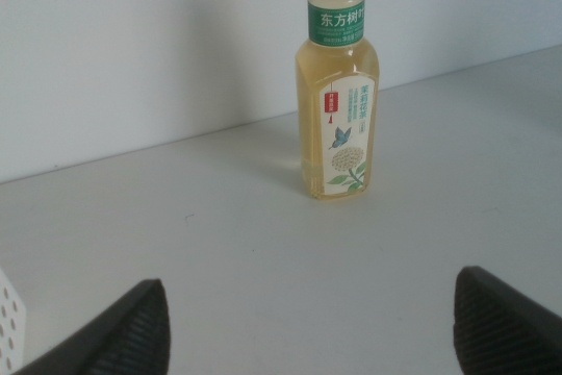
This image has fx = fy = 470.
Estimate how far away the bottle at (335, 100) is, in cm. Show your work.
Actual size ≈ 6.0 cm
Edges: (298, 100), (376, 100)
Size in the image = 376 - 298 = 78 px
Depth = focal length * actual size / size in the image = 470 * 6.0 / 78 = 36.2 cm
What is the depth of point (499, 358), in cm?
9.6
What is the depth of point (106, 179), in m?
0.465
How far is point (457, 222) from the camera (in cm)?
40.1
